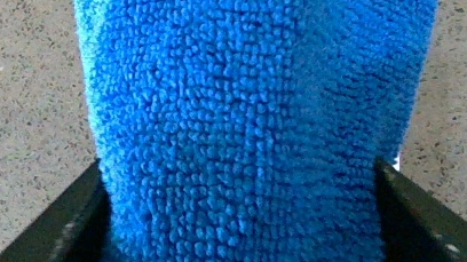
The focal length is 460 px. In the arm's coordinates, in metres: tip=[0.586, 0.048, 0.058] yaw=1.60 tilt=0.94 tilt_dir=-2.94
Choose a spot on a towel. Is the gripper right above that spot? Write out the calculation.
Towel: pixel (251, 22)
Spot straight below the gripper: (233, 170)
Gap right in the image ≈ 0.007 m
Gap up in the image ≈ 0.017 m
Image right, in the arm's axes = (cos(yaw), sin(yaw)) = (cos(1.60), sin(1.60)) = (-0.029, 1.000)
Image up, in the arm's axes = (-sin(yaw), cos(yaw)) = (-1.000, -0.029)
Move = gap right × image right + gap up × image up = 0.007 × (-0.029, 1.000) + 0.017 × (-1.000, -0.029) = (-0.017, 0.007) m
Goal = tip + move = (0.586, 0.048) + (-0.017, 0.007) = (0.569, 0.055) m
Distance to move = √((-0.017)² + 0.007²) = 0.018 m
Lined up (within 0.02 m)? 0.018 < 0.02, so yes
